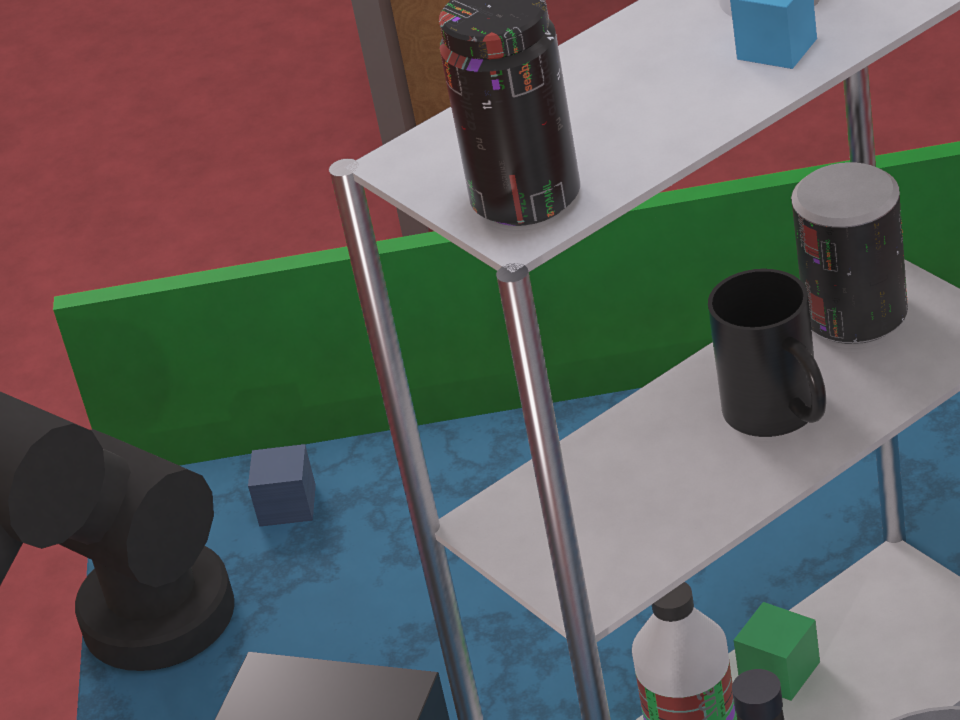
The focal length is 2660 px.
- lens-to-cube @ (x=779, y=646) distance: 2.01 m
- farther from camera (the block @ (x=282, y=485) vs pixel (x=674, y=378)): the block @ (x=282, y=485)
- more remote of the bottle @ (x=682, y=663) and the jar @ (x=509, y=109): the bottle
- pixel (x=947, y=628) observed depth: 2.06 m
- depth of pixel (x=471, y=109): 1.49 m
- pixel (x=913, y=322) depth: 1.89 m
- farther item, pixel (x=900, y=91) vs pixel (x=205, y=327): pixel (x=900, y=91)
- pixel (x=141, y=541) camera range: 2.09 m
